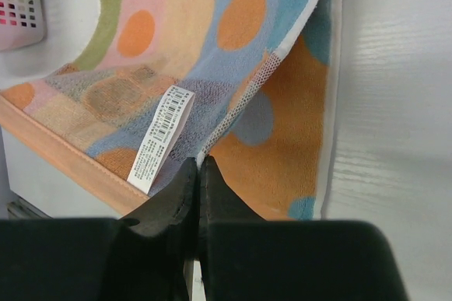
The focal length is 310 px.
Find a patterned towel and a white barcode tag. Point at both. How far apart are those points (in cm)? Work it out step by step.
Patterned towel: at (204, 12), depth ≈ 24.6 cm
White barcode tag: at (176, 101), depth ≈ 16.0 cm
Difference across the image ≈ 7.8 cm
Depth difference = 24.6 − 16.0 = 8.6 cm
Straight-line distance = √(difference across the image² + depth difference²) = √(7.8² + 8.6²) = 11.6 cm
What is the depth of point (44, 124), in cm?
20.2
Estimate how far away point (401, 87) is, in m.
0.170
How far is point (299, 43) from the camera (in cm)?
20.0
